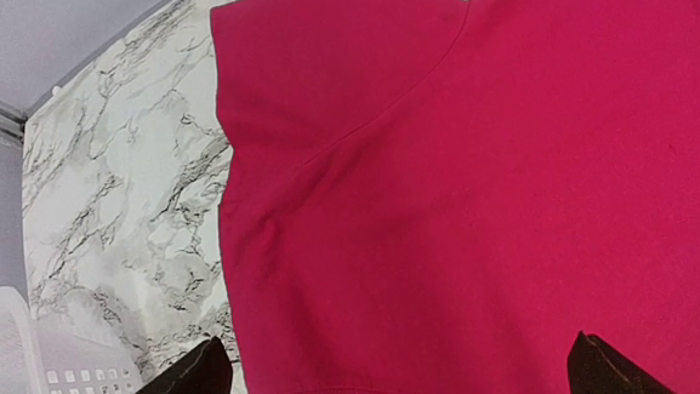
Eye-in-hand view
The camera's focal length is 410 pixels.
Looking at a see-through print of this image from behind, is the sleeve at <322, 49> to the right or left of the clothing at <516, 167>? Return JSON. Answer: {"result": "right"}
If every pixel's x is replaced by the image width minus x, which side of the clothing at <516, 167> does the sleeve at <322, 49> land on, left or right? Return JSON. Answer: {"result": "right"}
